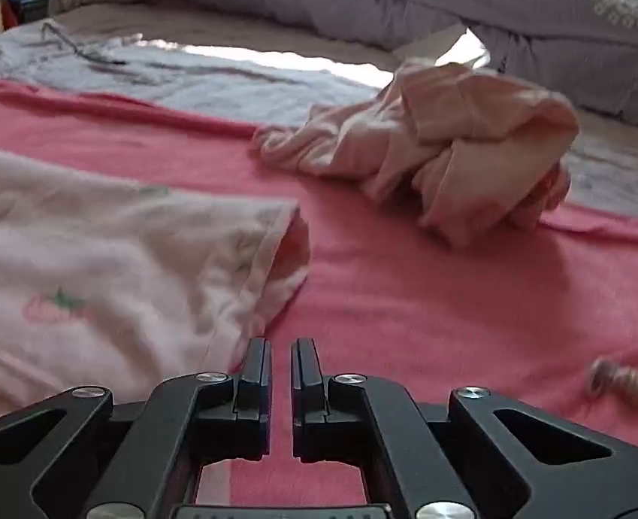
Is it the spot at x=173, y=7 or the spot at x=448, y=148 that's farther from the camera? Tell me briefly.
The spot at x=173, y=7 is farther.
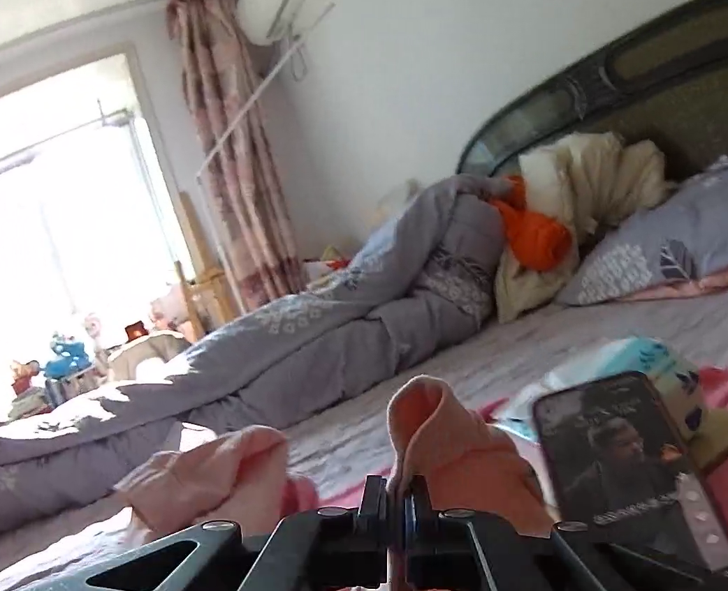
Is it the spot at x=460, y=35 or the spot at x=4, y=313 that's farther from the camera? Tell me briefly.
The spot at x=4, y=313 is farther.
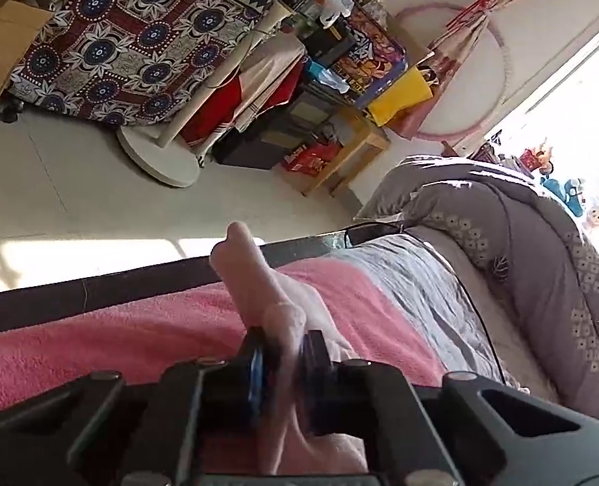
Is it the spot at x=393, y=106 or the spot at x=59, y=102 that's farther from the camera? Tell me briefly.
The spot at x=393, y=106 is farther.
